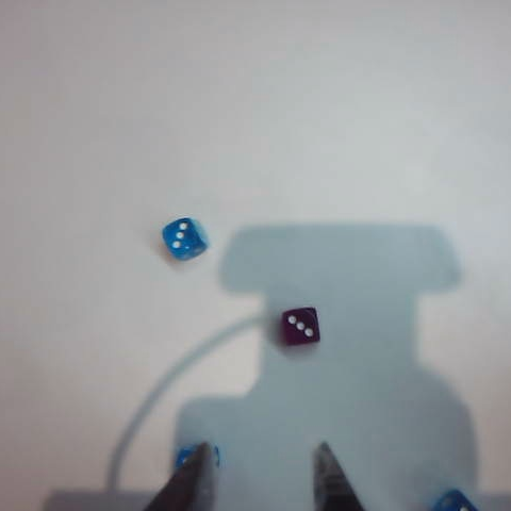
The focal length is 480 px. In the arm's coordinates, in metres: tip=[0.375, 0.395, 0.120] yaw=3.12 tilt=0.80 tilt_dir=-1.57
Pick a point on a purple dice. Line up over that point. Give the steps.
Purple dice: at (299, 322)
Spot straight below the gripper: (291, 414)
Offset right in the image ≈ 0.003 m
Offset up in the image ≈ 0.030 m
Image right, in the arm's axes = (cos(yaw), sin(yaw)) = (cos(3.12), sin(3.12)) = (-1.000, 0.022)
Image up, in the arm's axes = (-sin(yaw), cos(yaw)) = (-0.022, -1.000)
Move = offset right × image right + offset up × image up = 0.003 × (-1.000, 0.022) + 0.030 × (-0.022, -1.000) = (-0.004, -0.030) m
New position = tip + move = (0.375, 0.395) + (-0.004, -0.030) = (0.371, 0.365) m
Distance to move = √((-0.004)² + (-0.030)²) = 0.030 m
Lined up before the move (within 0.02 m)? 0.030 ≥ 0.02, so no
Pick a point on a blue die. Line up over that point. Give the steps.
Blue die: at (186, 240)
Spot straight below the gripper: (291, 414)
Offset right in the image ≈ -0.037 m
Offset up in the image ≈ 0.058 m
Image right, in the arm's axes = (cos(yaw), sin(yaw)) = (cos(3.12), sin(3.12)) = (-1.000, 0.022)
Image up, in the arm's axes = (-sin(yaw), cos(yaw)) = (-0.022, -1.000)
Move = offset right × image right + offset up × image up = -0.037 × (-1.000, 0.022) + 0.058 × (-0.022, -1.000) = (0.036, -0.059) m
New position = tip + move = (0.375, 0.395) + (0.036, -0.059) = (0.411, 0.336) m
Distance to move = √(0.036² + (-0.059)²) = 0.069 m
Lined up before the move (within 0.02 m)? 0.069 ≥ 0.02, so no
